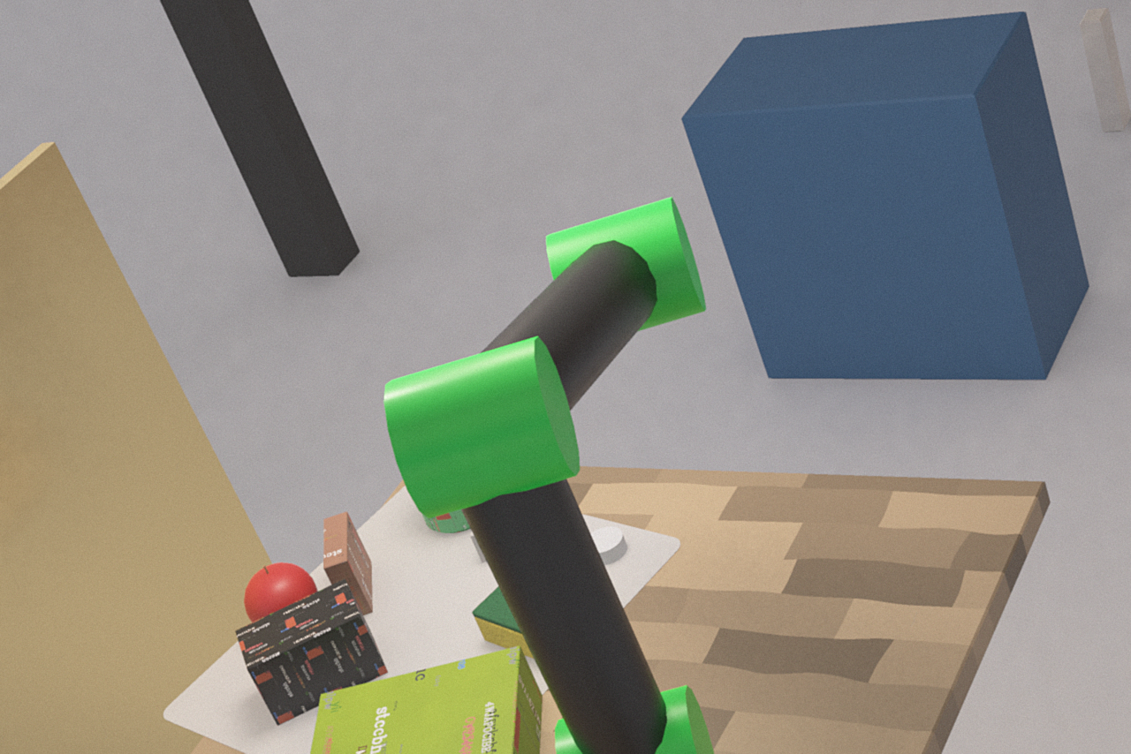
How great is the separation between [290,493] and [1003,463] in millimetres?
1332

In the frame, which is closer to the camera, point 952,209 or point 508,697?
point 508,697

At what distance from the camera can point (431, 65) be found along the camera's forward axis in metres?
5.299

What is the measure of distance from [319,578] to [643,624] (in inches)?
16.34

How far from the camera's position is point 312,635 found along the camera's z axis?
1.987 m

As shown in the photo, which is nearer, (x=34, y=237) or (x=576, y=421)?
(x=34, y=237)

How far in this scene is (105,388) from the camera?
7.752 feet

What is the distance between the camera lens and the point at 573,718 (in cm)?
156.2

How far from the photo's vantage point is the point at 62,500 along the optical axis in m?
2.308

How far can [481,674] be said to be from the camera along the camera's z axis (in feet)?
6.138

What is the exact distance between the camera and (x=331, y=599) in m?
2.025

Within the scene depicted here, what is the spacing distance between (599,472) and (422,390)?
0.817 metres

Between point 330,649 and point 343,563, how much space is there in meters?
0.117

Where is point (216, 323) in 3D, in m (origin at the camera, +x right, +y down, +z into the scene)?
(-0.757, -0.116, 4.475)

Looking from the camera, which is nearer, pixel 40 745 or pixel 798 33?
pixel 40 745

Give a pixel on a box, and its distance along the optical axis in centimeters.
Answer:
(310, 651), 198.9 centimeters

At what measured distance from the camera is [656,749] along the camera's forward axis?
1.588 m

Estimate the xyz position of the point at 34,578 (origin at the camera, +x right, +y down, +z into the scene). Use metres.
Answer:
(-0.585, 0.222, 2.273)
